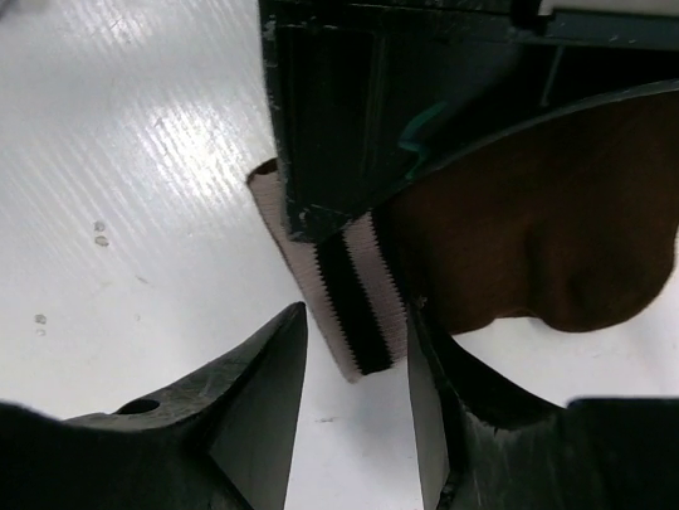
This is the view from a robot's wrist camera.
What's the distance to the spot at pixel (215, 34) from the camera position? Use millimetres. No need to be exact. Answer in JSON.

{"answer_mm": 167}

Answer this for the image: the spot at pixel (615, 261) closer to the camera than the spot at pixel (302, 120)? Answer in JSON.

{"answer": false}

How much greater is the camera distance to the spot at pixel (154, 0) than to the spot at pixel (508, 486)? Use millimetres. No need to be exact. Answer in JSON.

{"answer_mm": 117}

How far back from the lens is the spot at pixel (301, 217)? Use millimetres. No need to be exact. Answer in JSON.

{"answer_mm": 152}

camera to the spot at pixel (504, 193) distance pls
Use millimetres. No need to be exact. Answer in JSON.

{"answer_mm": 171}

